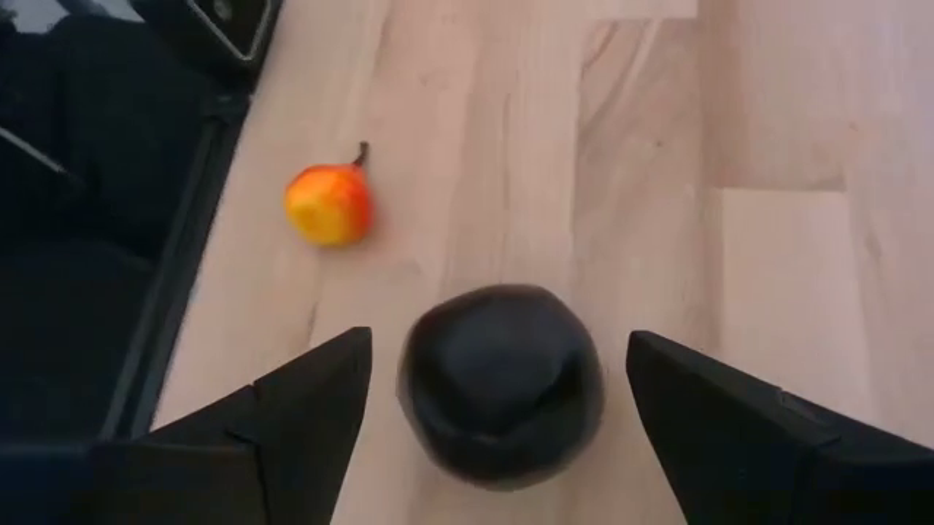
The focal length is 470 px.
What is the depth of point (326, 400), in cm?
8.0
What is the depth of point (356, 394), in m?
0.10
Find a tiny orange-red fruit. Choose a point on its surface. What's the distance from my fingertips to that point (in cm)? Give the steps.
Where the fingertips would meet: at (509, 346), depth ≈ 10.9 cm
Tiny orange-red fruit: at (329, 206), depth ≈ 16.8 cm
Forward = object depth - fingertip depth = 16.8 - 10.9 = 5.9 cm
Right of the fingertips ≈ -5.8 cm
Down from the fingertips ≈ -4.0 cm
Distance = √(forward² + right² + down²) = √(5.9² + (-5.8)² + (-4.0)²) = 9.2 cm
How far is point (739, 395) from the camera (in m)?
0.07
